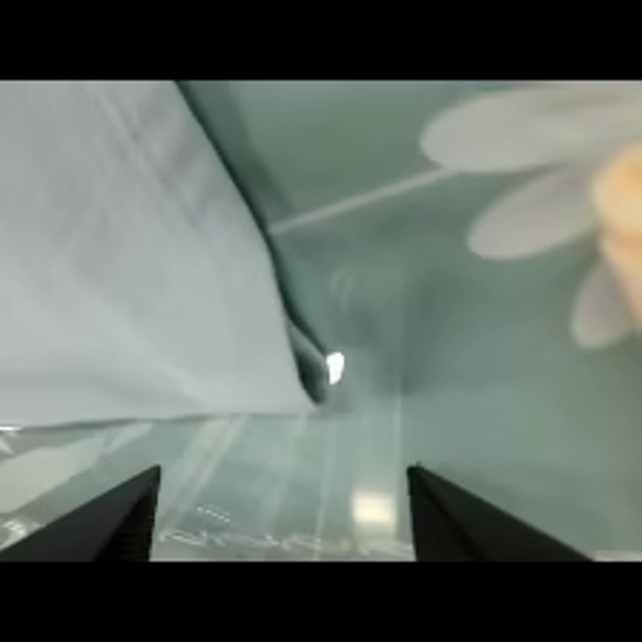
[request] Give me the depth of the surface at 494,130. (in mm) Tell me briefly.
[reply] From the lens, the surface at 494,130 is about 139 mm away.
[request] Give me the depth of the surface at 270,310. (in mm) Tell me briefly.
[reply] From the lens, the surface at 270,310 is about 201 mm away.
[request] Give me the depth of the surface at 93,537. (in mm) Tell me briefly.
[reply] From the lens, the surface at 93,537 is about 143 mm away.
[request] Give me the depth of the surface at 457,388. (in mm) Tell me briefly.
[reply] From the lens, the surface at 457,388 is about 192 mm away.
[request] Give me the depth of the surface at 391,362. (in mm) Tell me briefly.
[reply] From the lens, the surface at 391,362 is about 196 mm away.
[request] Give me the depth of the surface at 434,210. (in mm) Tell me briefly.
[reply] From the lens, the surface at 434,210 is about 158 mm away.
